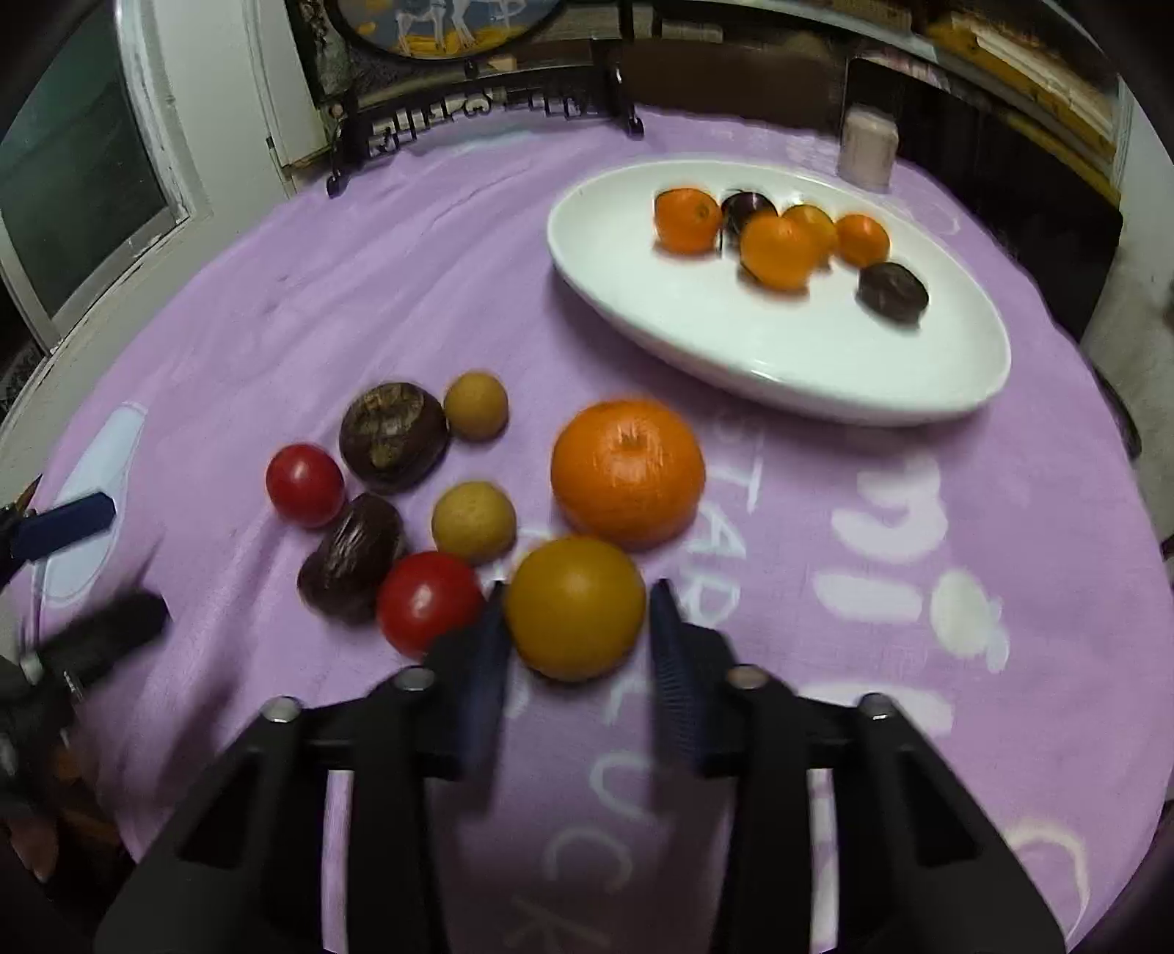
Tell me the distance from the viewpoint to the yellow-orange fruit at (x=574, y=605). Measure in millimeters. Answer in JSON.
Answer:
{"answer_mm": 100}
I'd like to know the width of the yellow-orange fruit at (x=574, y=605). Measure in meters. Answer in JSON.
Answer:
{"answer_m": 0.035}
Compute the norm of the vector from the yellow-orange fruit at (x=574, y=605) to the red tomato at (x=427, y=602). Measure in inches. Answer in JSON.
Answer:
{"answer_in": 1.5}
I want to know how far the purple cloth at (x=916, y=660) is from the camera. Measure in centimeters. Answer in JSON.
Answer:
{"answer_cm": 10.5}
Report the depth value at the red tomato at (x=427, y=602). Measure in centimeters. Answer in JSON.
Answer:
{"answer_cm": 10.6}
